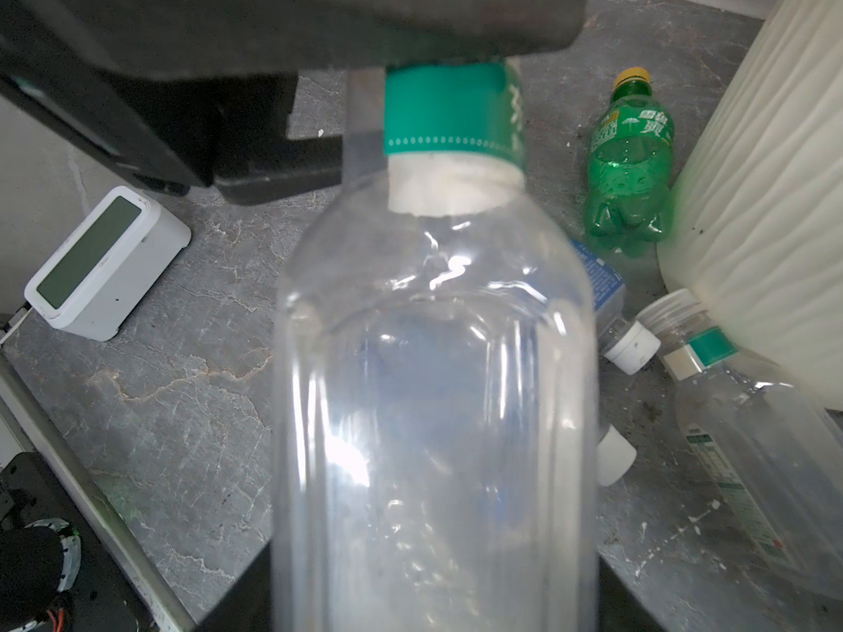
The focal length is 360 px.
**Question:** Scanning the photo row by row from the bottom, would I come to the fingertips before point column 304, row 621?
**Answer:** No.

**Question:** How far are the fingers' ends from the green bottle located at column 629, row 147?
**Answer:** 0.284 meters.

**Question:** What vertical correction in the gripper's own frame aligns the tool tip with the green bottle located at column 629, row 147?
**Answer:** Up: 0.070 meters.

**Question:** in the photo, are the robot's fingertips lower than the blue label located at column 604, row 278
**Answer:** Yes.

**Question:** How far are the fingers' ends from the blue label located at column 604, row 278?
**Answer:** 0.194 meters.

